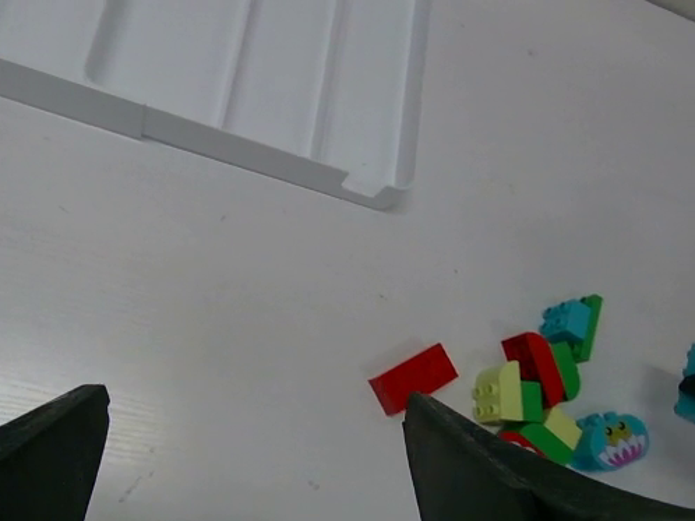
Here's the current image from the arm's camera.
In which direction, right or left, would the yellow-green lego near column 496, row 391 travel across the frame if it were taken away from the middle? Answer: right
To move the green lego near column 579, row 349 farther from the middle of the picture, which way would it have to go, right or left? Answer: right
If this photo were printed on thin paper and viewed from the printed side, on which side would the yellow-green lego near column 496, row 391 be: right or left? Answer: right
